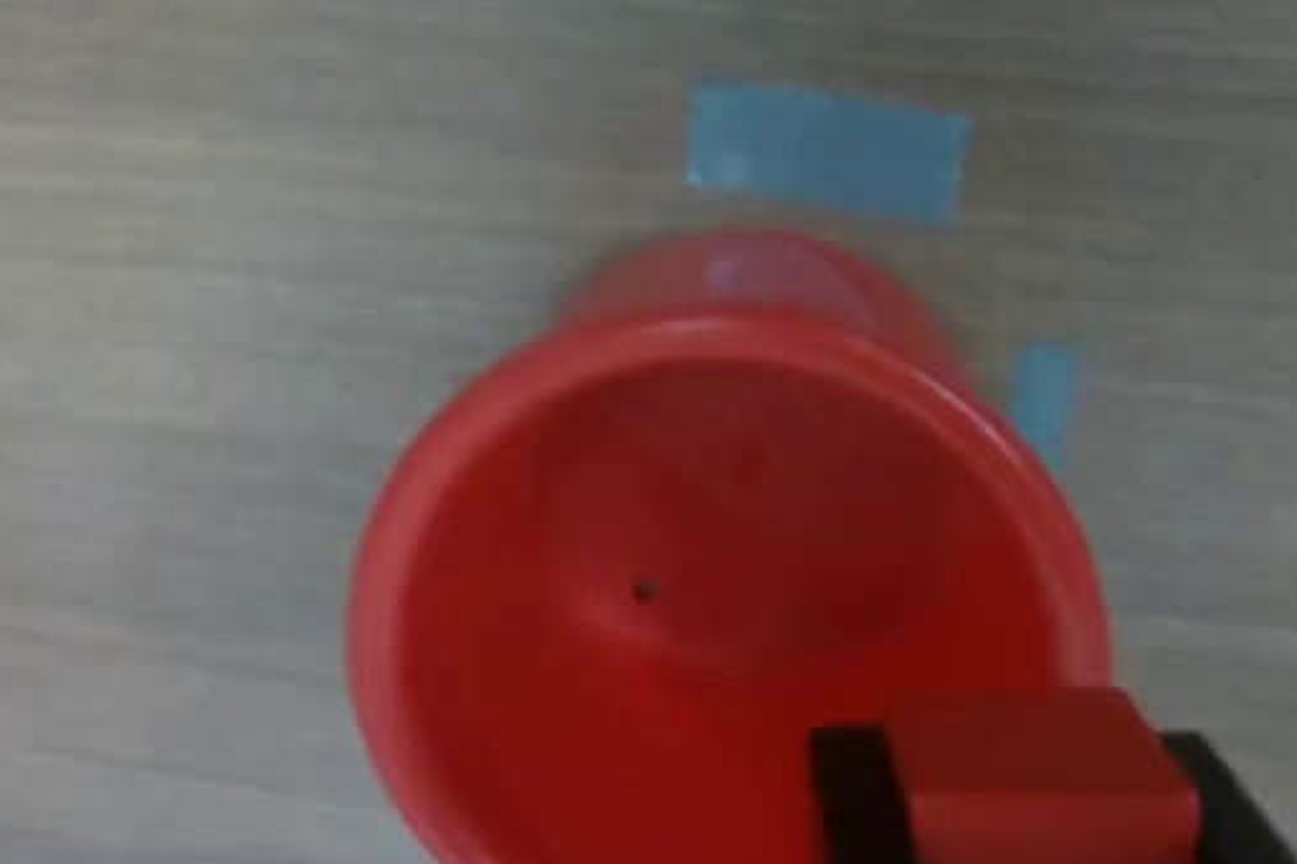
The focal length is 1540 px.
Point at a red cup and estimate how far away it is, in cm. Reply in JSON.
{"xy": [728, 520], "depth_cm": 26.1}
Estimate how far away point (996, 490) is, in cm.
18.4
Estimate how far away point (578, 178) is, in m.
0.25
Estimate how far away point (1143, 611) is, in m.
0.27
